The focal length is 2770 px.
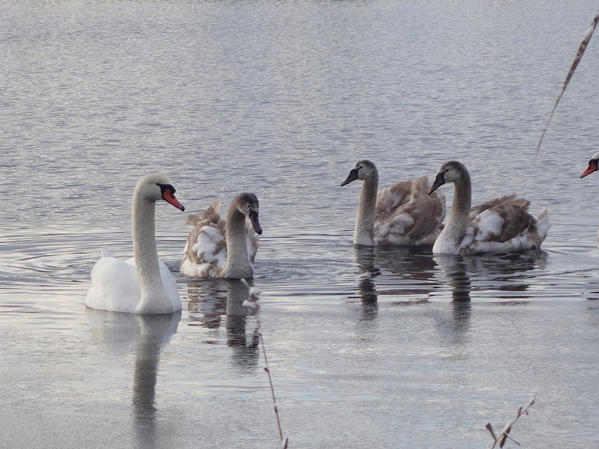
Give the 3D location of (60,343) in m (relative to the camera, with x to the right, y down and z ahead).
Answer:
(-1.38, 0.69, 16.02)

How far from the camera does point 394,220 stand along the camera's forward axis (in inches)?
977

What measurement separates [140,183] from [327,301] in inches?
59.2

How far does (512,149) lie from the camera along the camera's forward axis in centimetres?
3846

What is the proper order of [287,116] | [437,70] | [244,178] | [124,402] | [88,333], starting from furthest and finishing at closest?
[437,70], [287,116], [244,178], [88,333], [124,402]

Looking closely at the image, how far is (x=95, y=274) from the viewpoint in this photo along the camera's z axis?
60.9 ft

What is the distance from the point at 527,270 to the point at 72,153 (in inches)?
630

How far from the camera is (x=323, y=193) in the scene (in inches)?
1189

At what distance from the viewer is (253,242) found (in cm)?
2185

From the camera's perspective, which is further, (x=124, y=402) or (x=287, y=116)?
(x=287, y=116)

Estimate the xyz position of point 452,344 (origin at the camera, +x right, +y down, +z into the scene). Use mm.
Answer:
(875, 687, 15857)

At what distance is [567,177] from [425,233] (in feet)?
26.2

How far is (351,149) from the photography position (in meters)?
38.4

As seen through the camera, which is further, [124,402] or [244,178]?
[244,178]

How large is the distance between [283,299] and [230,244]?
1779mm

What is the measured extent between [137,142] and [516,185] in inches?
366

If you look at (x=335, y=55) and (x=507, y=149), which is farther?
(x=335, y=55)

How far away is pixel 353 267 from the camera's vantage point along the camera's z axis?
22074mm

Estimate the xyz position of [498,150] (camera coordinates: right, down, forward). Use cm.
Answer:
(275, -103, 3831)

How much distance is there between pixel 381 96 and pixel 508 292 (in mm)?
35093

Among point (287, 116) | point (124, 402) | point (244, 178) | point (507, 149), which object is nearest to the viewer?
point (124, 402)

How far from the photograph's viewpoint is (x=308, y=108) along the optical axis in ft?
163

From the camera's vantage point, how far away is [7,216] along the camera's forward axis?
1043 inches
